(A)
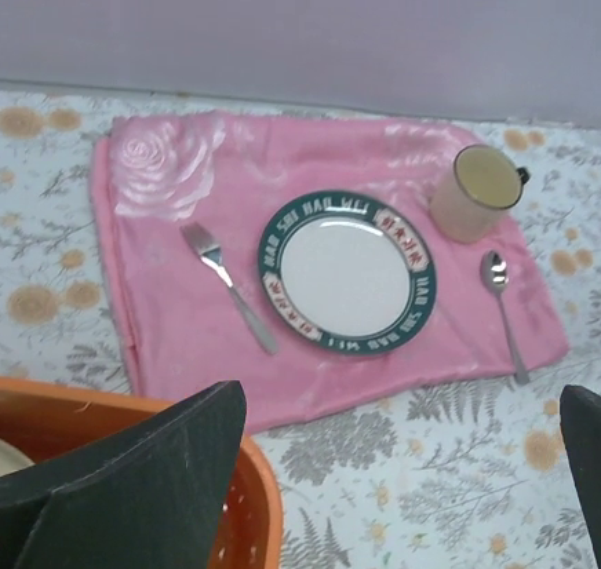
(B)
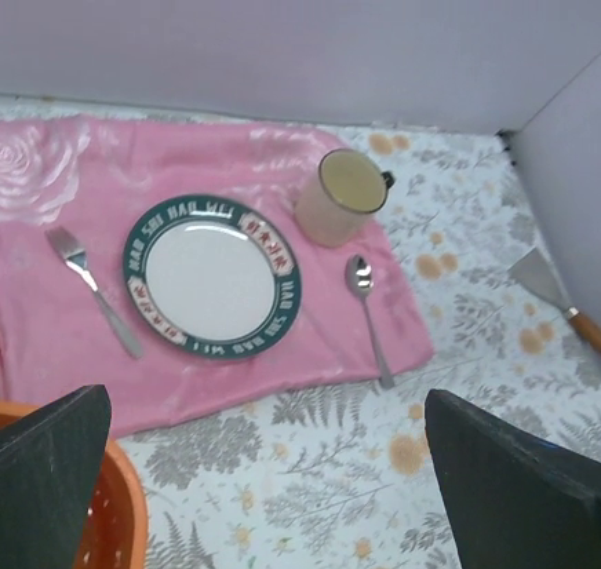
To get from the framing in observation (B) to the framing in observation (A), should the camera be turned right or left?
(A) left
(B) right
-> (A)
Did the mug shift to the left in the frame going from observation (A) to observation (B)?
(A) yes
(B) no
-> (A)
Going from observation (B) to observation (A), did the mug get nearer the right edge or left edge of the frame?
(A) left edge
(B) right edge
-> (B)
